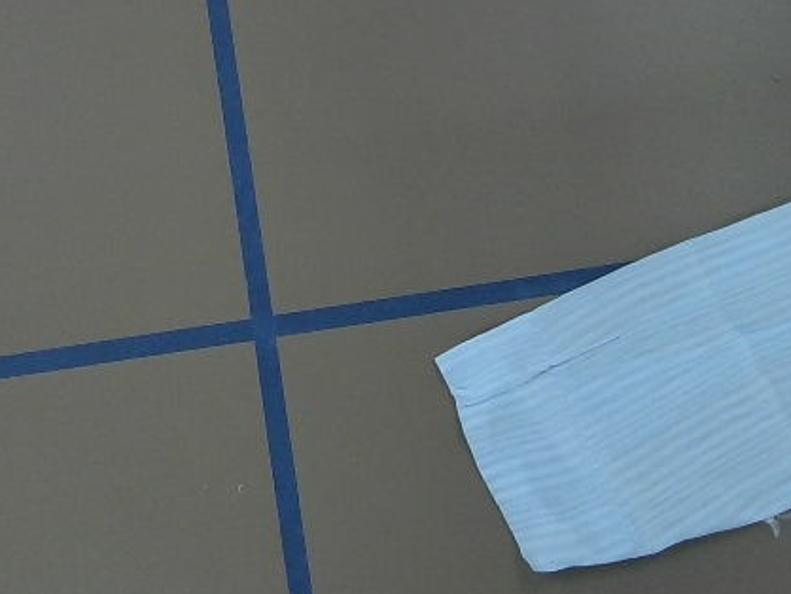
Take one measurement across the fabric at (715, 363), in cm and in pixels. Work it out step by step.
True size: about 12.3 cm
Edge pixels: (674, 246), (769, 517)
Size in pixels = sqrt((769 - 674)^2 + (517 - 246)^2) = 287 px
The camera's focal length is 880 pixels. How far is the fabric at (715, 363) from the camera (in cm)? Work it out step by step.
Distance from the camera = focal length * true size / size in pixels = 880 * 12.3 / 287 = 37.7 cm
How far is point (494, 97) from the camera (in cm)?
41.2
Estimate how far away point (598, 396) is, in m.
0.386
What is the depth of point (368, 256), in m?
0.399
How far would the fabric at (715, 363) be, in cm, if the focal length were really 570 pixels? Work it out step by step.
Distance from the camera = focal length * true size / size in pixels = 570 * 12.3 / 287 = 24.4 cm
